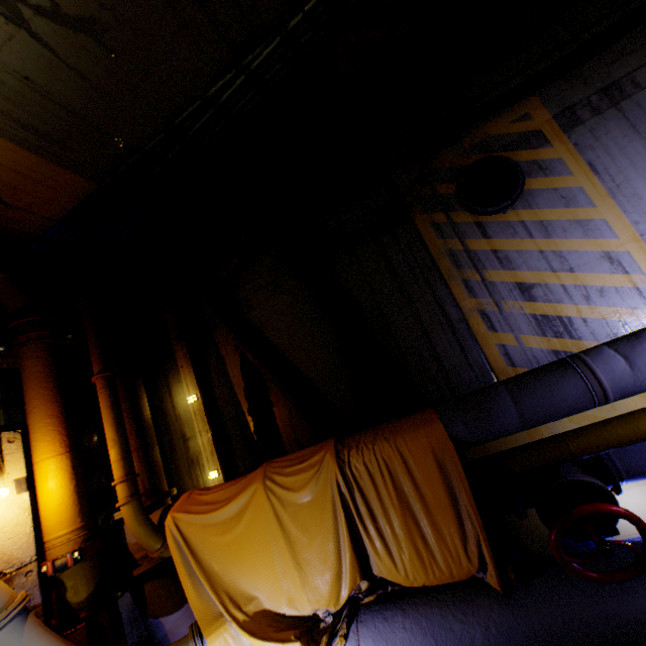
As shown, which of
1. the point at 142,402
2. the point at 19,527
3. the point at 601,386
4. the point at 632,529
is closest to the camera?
the point at 601,386

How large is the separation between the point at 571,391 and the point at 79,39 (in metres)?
5.89

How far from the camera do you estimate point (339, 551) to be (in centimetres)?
342

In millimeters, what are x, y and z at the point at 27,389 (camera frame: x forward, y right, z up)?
(4441, -4060, -909)

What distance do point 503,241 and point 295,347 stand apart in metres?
3.36

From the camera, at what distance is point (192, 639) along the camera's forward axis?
3.31 meters

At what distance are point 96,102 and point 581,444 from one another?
6.37 metres

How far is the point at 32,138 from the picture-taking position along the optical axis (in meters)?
4.00

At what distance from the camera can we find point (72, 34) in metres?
3.27

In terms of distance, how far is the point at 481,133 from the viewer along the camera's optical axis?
14.9 ft

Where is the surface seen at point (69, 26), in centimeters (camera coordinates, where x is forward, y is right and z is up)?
(321, -252, 294)

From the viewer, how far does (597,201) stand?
3.95 metres

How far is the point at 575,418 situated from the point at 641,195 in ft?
8.96

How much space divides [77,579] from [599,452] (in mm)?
5818

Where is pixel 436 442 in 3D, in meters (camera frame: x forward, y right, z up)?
(3.20, 1.12, -1.18)

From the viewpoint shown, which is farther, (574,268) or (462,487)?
(574,268)

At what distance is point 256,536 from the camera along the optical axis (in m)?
3.72

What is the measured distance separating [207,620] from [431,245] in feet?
17.2

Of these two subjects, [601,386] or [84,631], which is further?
[84,631]

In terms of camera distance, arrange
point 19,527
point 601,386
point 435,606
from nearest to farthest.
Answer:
1. point 601,386
2. point 435,606
3. point 19,527

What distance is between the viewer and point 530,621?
9.05 feet

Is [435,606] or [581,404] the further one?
[435,606]

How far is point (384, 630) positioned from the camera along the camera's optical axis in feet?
10.6
